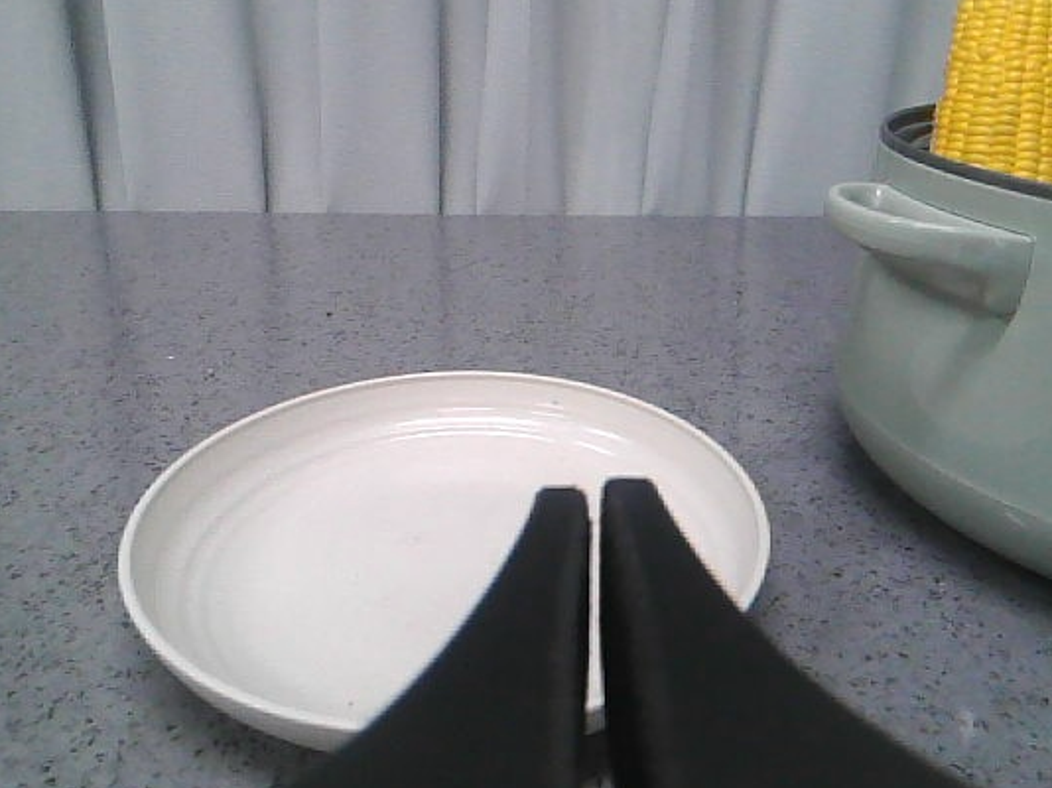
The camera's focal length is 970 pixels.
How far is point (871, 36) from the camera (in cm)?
74.5
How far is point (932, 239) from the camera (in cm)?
28.8
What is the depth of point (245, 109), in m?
0.724
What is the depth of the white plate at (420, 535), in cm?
31.6
